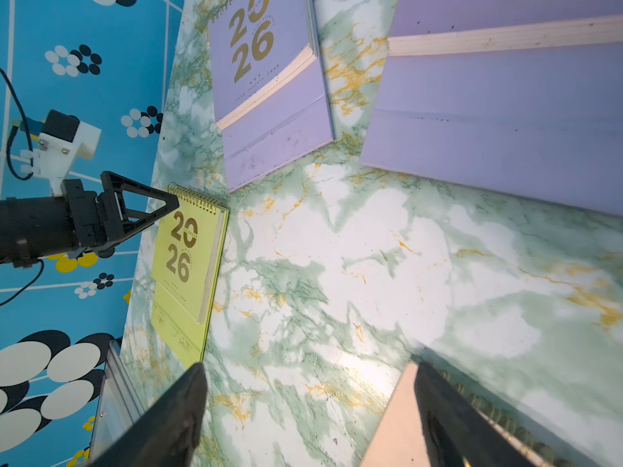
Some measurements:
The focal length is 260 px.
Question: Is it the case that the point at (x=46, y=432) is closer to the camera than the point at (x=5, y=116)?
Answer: no

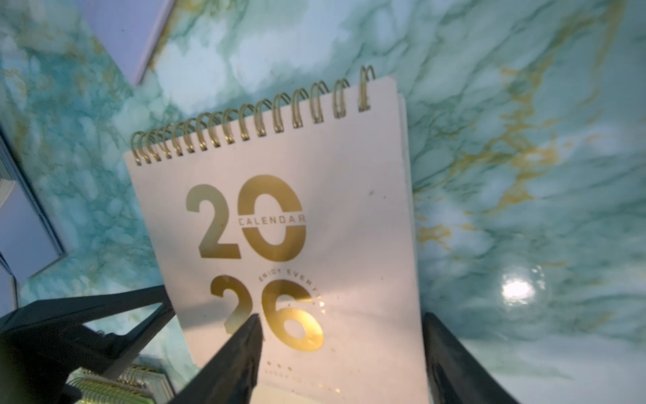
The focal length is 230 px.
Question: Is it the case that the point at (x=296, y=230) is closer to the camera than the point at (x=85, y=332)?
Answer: yes

